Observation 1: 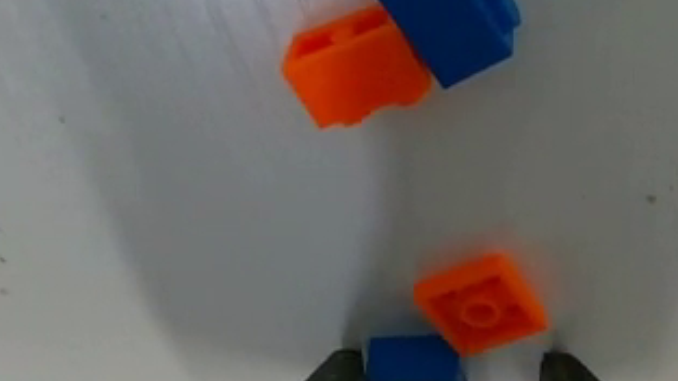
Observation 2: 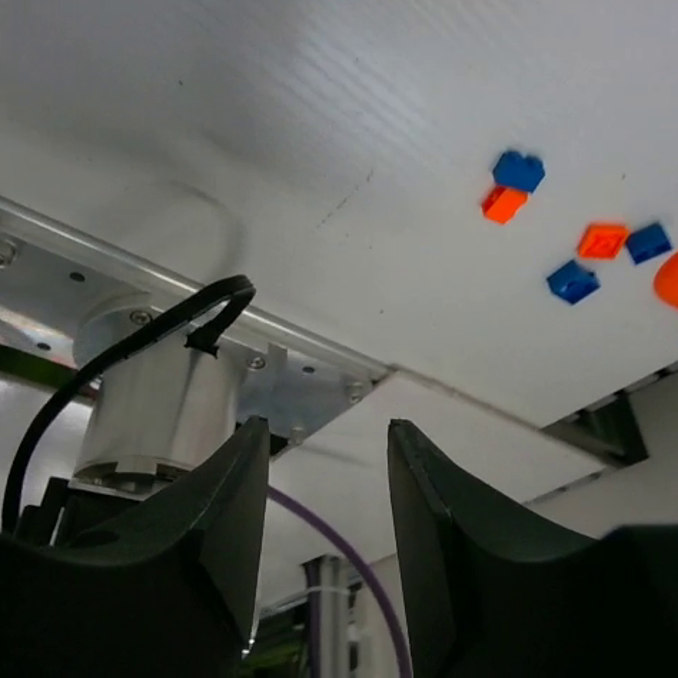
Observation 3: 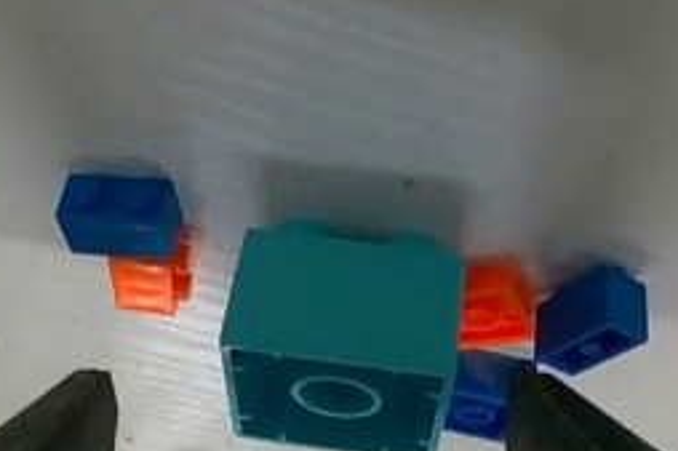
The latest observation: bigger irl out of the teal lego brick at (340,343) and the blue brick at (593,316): the teal lego brick
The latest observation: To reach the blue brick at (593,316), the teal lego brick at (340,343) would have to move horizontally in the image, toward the right.
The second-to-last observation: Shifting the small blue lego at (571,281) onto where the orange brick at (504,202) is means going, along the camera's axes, 4 centimetres to the left, 3 centimetres up and 3 centimetres back.
